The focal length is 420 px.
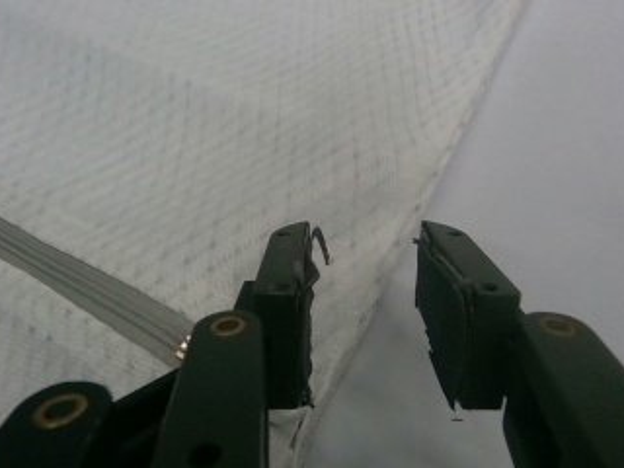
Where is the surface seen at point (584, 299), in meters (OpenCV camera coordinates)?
(0.085, 0.020, 0.128)

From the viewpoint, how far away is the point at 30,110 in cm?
15.9

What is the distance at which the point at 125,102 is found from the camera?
6.38 inches

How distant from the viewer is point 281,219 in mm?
134

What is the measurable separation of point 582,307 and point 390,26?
0.431ft

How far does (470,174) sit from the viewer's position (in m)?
0.147

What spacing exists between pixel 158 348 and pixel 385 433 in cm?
6.4

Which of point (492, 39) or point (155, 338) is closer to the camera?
point (155, 338)

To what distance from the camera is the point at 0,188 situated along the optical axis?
14.0cm

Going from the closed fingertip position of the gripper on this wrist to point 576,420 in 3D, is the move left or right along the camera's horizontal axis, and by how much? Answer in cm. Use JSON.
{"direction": "right", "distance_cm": 2.0}

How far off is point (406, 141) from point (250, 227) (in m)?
0.065

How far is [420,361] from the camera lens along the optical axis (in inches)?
4.73

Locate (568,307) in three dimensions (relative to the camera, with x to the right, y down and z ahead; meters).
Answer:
(0.079, 0.023, 0.127)

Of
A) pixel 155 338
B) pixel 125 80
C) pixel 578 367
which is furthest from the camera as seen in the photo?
pixel 125 80

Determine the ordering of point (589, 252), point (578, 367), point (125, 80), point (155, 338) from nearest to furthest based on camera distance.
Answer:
1. point (578, 367)
2. point (155, 338)
3. point (589, 252)
4. point (125, 80)

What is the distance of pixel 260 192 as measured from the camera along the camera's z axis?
14.0 centimetres

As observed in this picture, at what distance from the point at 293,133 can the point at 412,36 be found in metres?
0.070

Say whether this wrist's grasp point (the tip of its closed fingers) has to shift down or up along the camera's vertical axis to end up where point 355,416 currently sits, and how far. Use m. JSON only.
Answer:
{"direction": "down", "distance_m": 0.041}

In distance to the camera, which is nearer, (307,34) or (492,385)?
(492,385)

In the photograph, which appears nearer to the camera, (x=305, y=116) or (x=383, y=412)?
(x=383, y=412)

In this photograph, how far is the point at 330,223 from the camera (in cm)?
12.9

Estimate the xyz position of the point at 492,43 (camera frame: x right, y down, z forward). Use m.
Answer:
(0.075, -0.079, 0.171)

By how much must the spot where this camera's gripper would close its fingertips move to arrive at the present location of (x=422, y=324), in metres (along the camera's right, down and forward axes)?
(0.019, 0.018, 0.012)

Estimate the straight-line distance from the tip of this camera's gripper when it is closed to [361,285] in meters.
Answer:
0.006

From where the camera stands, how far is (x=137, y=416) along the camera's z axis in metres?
0.064

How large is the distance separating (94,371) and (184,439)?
68mm

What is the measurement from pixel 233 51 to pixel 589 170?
14.5 centimetres
